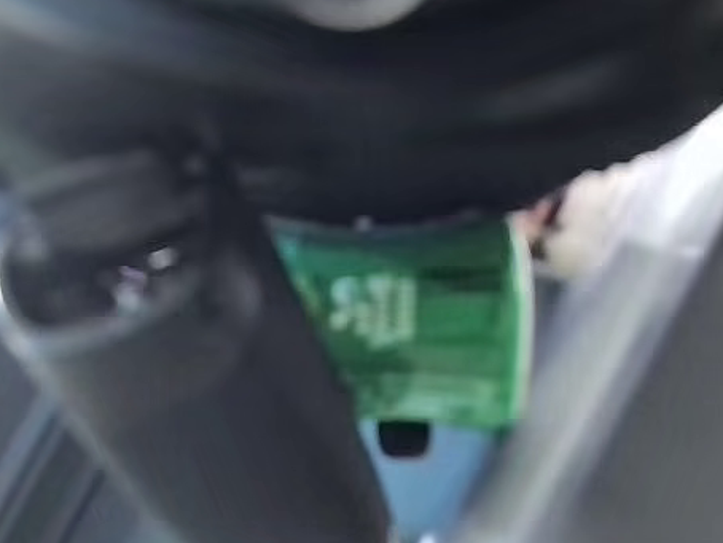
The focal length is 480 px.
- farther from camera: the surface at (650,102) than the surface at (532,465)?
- No.
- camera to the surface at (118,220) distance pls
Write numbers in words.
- Five centimetres.
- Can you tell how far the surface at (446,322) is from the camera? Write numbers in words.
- Nine centimetres.
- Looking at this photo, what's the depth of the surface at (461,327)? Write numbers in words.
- Nine centimetres.
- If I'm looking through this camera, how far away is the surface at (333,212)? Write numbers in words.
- Seven centimetres.
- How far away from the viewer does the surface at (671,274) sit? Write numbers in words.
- Thirteen centimetres.
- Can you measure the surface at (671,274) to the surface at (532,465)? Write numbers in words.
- Seven centimetres.
